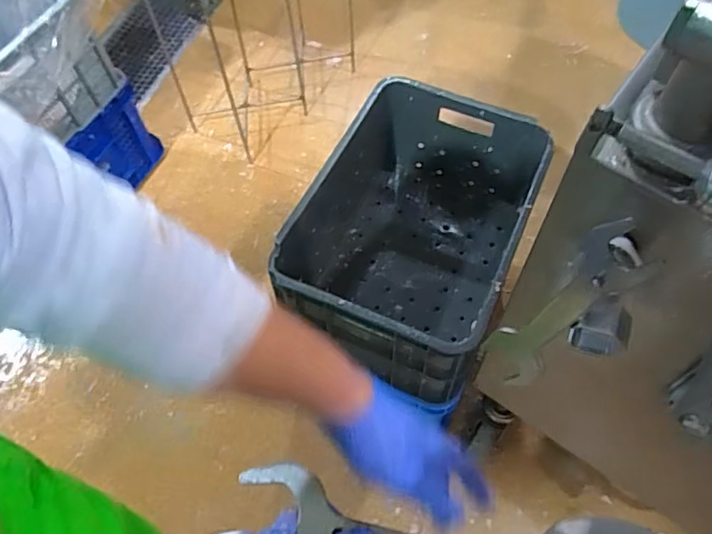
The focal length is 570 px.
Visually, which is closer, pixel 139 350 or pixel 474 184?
pixel 139 350

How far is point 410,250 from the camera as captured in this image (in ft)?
3.98

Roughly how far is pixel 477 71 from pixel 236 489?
4.785 ft

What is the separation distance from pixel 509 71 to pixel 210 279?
69.50 inches

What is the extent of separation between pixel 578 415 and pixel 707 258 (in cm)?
42.4

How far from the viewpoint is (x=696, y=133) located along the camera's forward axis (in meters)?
0.45

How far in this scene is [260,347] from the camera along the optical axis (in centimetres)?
40.8

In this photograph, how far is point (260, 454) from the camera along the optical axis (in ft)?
4.02

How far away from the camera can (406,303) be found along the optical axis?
1121 mm

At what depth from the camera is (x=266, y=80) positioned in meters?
1.79

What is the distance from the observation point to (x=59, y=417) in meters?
1.27

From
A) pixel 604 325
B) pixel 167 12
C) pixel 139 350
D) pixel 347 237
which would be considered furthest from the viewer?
pixel 167 12

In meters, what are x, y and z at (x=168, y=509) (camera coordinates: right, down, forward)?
(-0.380, 0.492, 1.175)

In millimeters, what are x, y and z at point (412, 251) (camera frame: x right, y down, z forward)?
(122, -34, 1211)

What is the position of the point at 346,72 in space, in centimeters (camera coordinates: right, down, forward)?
(-2.8, -62.4, 183.4)

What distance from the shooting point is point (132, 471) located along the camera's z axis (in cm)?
121.7

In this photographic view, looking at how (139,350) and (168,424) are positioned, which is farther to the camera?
(168,424)

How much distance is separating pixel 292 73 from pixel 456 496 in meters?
1.60

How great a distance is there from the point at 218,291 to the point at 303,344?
0.262ft

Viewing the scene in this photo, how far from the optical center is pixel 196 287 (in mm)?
355

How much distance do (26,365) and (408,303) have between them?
2.910 ft

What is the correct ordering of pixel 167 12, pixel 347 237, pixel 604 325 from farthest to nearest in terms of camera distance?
pixel 167 12
pixel 347 237
pixel 604 325
